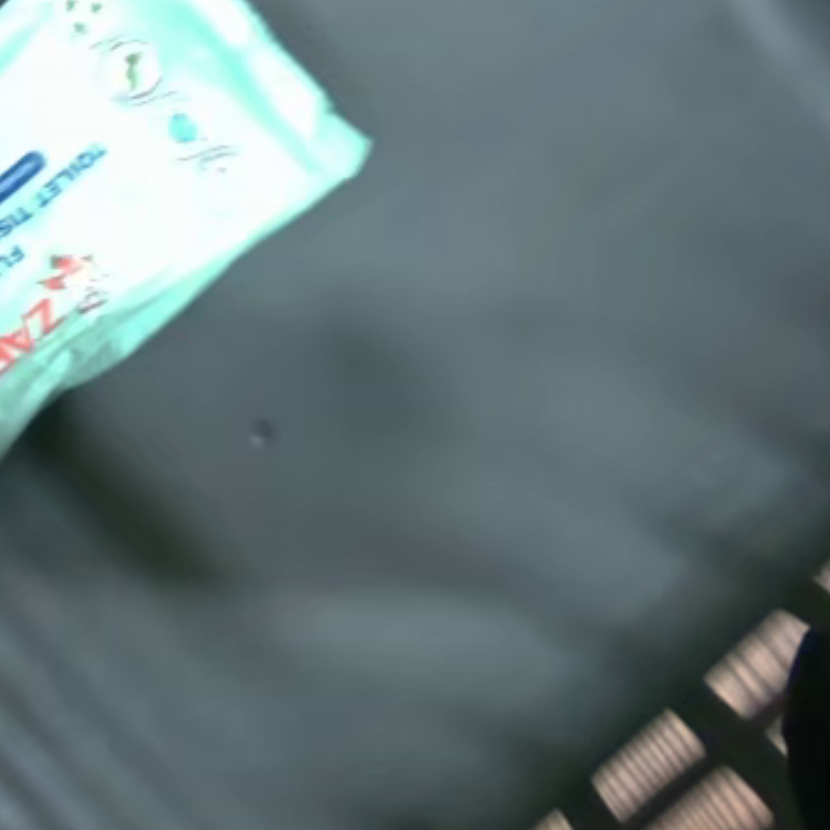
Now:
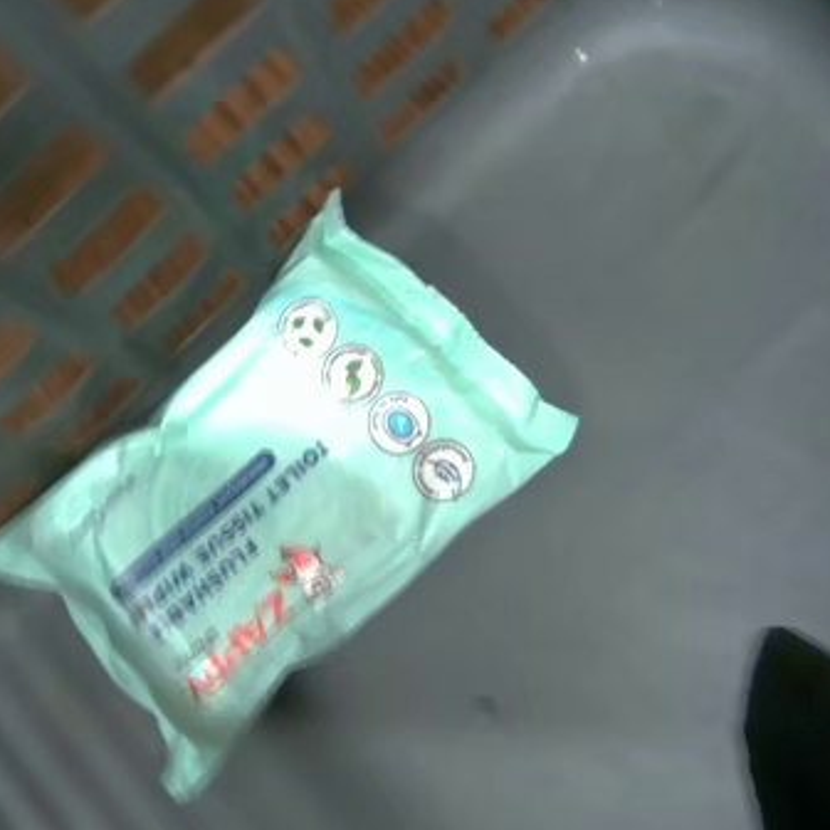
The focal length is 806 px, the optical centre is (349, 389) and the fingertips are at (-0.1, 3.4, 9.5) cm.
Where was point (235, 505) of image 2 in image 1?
[0, 208]
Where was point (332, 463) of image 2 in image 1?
[108, 166]
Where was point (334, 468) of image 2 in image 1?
[110, 172]
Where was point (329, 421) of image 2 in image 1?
[105, 120]
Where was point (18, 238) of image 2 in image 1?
out of view
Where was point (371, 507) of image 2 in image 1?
[150, 215]
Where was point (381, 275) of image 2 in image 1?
out of view
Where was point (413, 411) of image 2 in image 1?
[197, 114]
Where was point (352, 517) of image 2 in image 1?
[128, 225]
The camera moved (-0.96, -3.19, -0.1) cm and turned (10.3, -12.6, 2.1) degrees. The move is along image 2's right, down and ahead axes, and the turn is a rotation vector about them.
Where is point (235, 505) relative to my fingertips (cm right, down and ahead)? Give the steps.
In image 1: (0, 208)
Lens distortion: small
With the camera's turn undone = (0, 208) rotated by (-10.3, 12.6, -2.1) degrees = (197, 372)
Shift in y = 372 - 505 = -133 px
Pixels from centre = 372 - 389 = -17 px
Depth = (focal length * move down - pixels from centre * move ahead) / shift = (806 * (-3.19) - (-17) * (-0.1)) / (-133) = (-2571.14 - 1.7) / (-133) = -2572.84 / (-133) = 19.3 cm
Right of the camera = (x - centre x) * depth / focal length = (235 - 349) * 19.3 / 806 = -2.7 cm
Down from the camera = (y - centre y) * depth / focal length = (505 - 389) * 19.3 / 806 = 2.8 cm
Offset = (right, down, depth) - fingertips = (-2.7, 2.8, 19.3) - (-0.1, 3.4, 9.5) = (-2.6, -0.6, 9.8) cm
Is that point where the fingertips would close? no
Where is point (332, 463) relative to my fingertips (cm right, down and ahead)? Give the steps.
In image 1: (108, 166)
Lens distortion: small
With the camera's turn undone = (108, 166) rotated by (-10.3, 12.6, -2.1) degrees = (292, 327)
Shift in y = 327 - 463 = -136 px
Pixels from centre = 327 - 389 = -62 px
Depth = (focal length * move down - pixels from centre * move ahead) / shift = (806 * (-3.19) - (-62) * (-0.1)) / (-136) = (-2571.14 - 6.2) / (-136) = -2577.34 / (-136) = 19.0 cm
Right of the camera = (x - centre x) * depth / focal length = (332 - 349) * 19.0 / 806 = -0.4 cm
Down from the camera = (y - centre y) * depth / focal length = (463 - 389) * 19.0 / 806 = 1.7 cm
Offset = (right, down, depth) - fingertips = (-0.4, 1.7, 19.0) - (-0.1, 3.4, 9.5) = (-0.3, -1.7, 9.5) cm
Is that point where the fingertips would close? no
